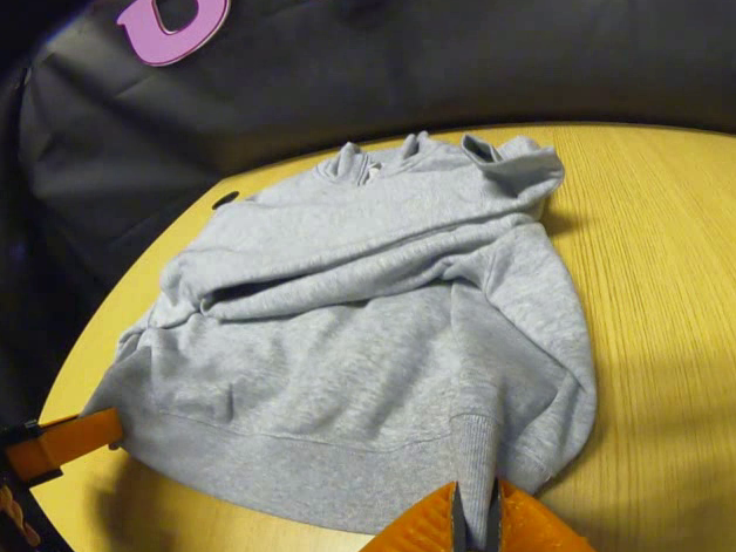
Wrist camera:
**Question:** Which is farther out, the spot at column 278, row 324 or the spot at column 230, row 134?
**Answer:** spot at column 230, row 134

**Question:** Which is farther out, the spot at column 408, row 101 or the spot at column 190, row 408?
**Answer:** spot at column 408, row 101

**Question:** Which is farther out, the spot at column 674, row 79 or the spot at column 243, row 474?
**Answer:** spot at column 674, row 79

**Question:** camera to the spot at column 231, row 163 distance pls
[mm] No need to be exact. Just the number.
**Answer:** 676

